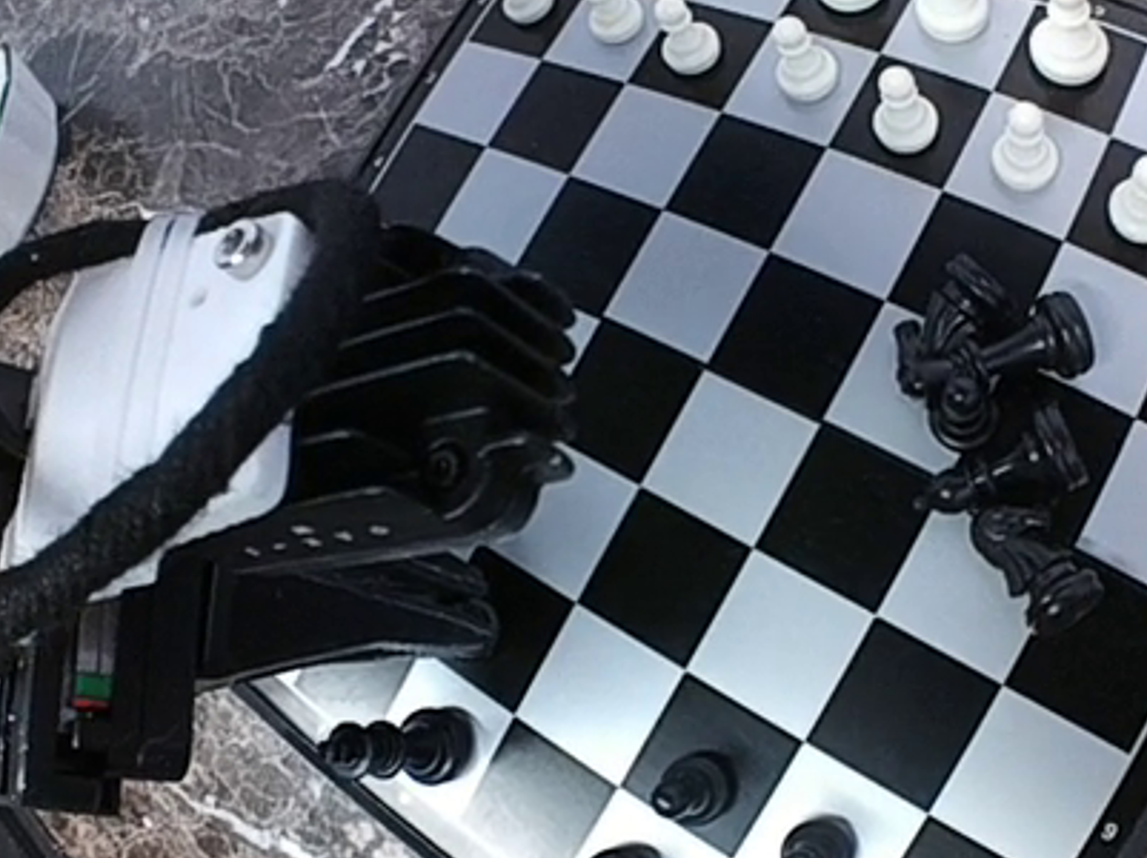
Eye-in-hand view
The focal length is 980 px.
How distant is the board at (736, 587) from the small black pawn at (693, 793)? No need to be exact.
5 cm
